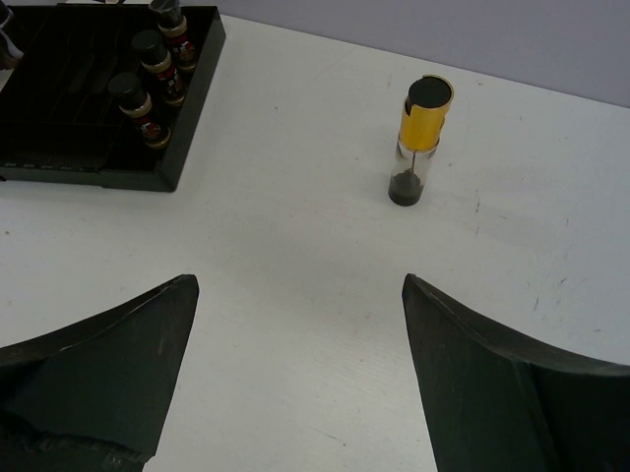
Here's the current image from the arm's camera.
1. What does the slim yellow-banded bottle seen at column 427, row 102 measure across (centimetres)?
4.0 centimetres.
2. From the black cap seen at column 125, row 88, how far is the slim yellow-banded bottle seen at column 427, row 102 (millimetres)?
358 millimetres.
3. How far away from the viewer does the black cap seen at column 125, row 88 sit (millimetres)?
463 millimetres.
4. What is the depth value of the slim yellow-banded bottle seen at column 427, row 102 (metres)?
0.339 metres.
